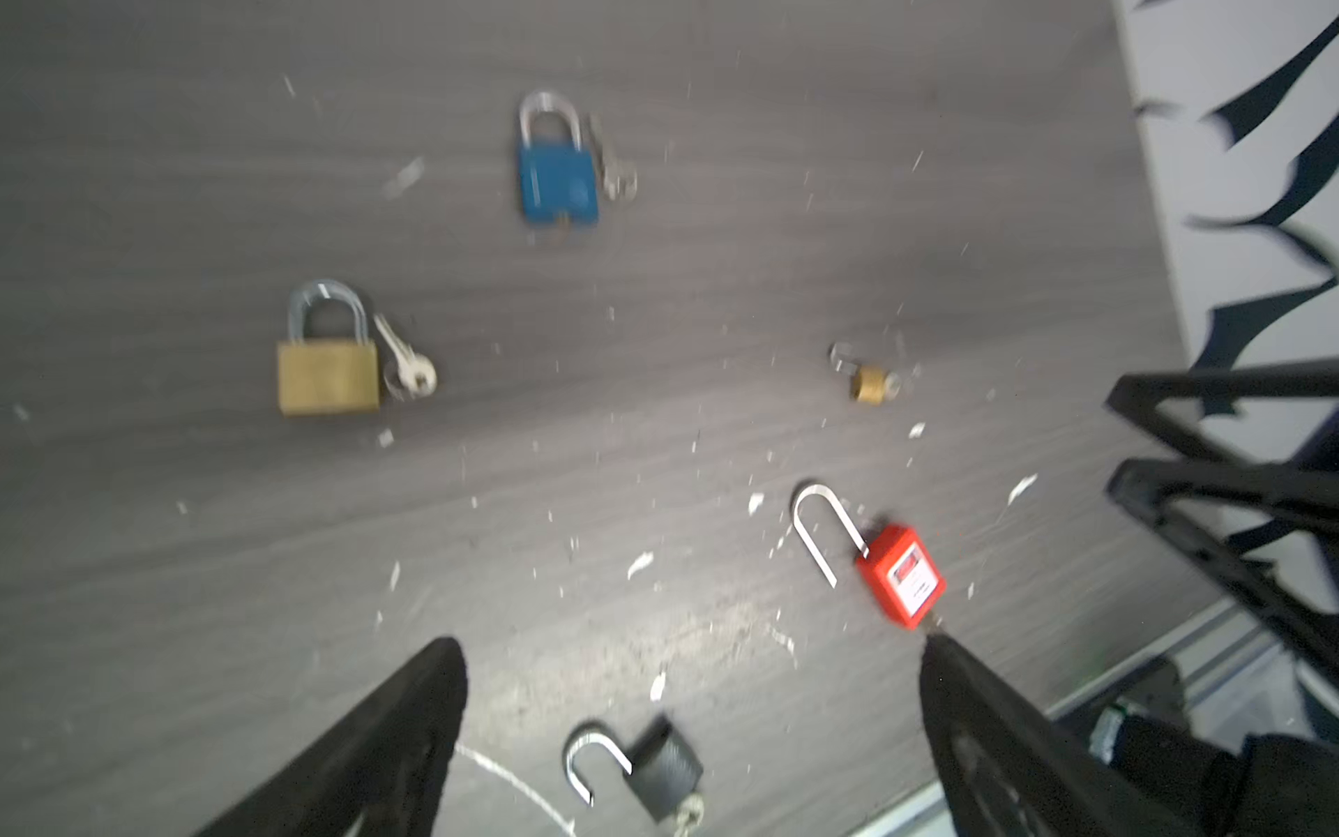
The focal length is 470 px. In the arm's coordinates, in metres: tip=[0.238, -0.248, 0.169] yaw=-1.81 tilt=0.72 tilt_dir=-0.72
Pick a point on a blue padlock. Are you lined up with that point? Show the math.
Blue padlock: pixel (560, 196)
Where the gripper would land if lowered vertically: (566, 556)
Gap right in the image ≈ -0.013 m
Gap up in the image ≈ 0.170 m
Image right, in the arm's axes = (cos(yaw), sin(yaw)) = (cos(-1.81), sin(-1.81)) = (-0.237, -0.972)
Image up, in the arm's axes = (-sin(yaw), cos(yaw)) = (0.972, -0.237)
Move = gap right × image right + gap up × image up = -0.013 × (-0.237, -0.972) + 0.170 × (0.972, -0.237) = (0.168, -0.028) m
Goal = tip + move = (0.238, -0.248) + (0.168, -0.028) = (0.406, -0.276) m
Distance to move = √(0.168² + (-0.028)²) = 0.170 m
Lined up (within 0.02 m)? 0.170 ≥ 0.02, so no
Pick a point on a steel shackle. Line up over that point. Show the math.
Steel shackle: pixel (323, 289)
Where the gripper would land if lowered vertically: (566, 556)
Gap right in the image ≈ -0.112 m
Gap up in the image ≈ 0.115 m
Image right, in the arm's axes = (cos(yaw), sin(yaw)) = (cos(-1.81), sin(-1.81)) = (-0.237, -0.972)
Image up, in the arm's axes = (-sin(yaw), cos(yaw)) = (0.972, -0.237)
Move = gap right × image right + gap up × image up = -0.112 × (-0.237, -0.972) + 0.115 × (0.972, -0.237) = (0.138, 0.082) m
Goal = tip + move = (0.238, -0.248) + (0.138, 0.082) = (0.376, -0.166) m
Distance to move = √(0.138² + 0.082²) = 0.161 m
Lined up before moving (within 0.02 m)? 0.161 ≥ 0.02, so no
